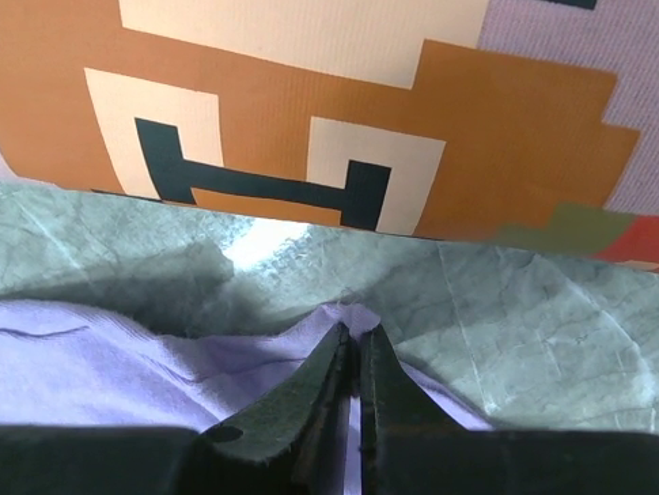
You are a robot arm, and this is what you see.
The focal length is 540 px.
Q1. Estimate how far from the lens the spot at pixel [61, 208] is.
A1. 14.1 cm.

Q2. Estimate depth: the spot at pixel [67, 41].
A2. 8.1 cm.

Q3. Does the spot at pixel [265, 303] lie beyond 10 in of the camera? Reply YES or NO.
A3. NO.

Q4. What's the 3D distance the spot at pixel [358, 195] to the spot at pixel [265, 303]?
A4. 6.6 cm.

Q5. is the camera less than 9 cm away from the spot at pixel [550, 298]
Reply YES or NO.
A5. NO.

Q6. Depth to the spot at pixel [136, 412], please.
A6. 16.9 cm.

